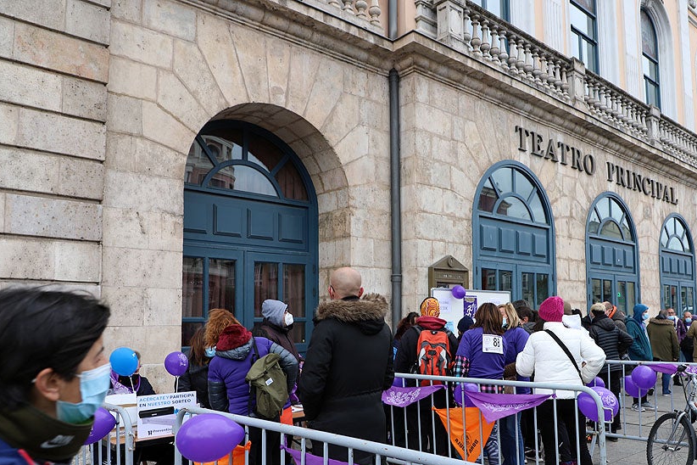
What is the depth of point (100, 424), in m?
3.529
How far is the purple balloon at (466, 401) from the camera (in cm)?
564.1
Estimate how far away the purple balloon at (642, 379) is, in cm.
653.9
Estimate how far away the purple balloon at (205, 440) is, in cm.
298.6
